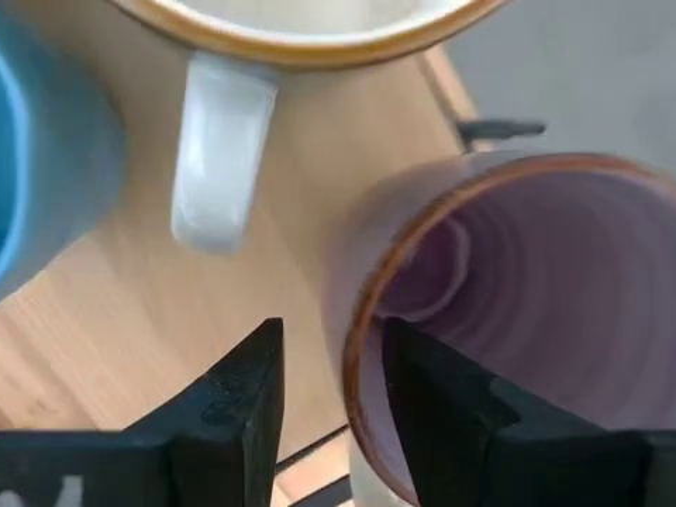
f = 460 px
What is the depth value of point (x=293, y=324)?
The camera is 8 inches from point (x=293, y=324).

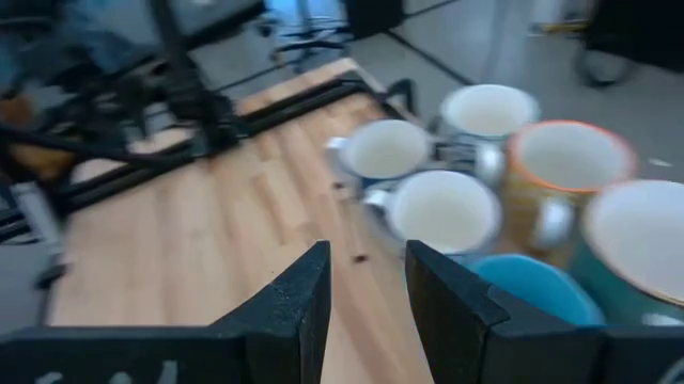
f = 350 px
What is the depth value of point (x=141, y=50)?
The camera is 18 inches from point (x=141, y=50).

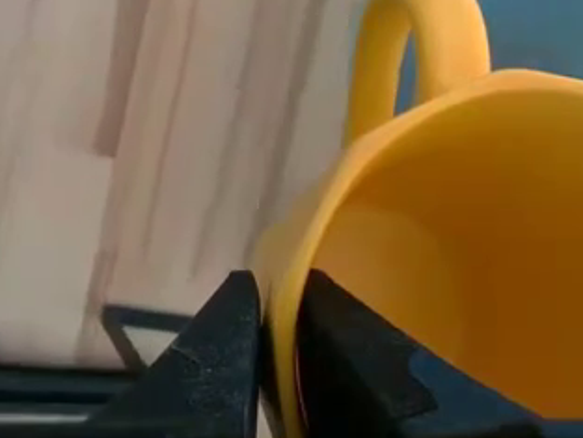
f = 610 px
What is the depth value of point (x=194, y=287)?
The camera is 14 inches from point (x=194, y=287).

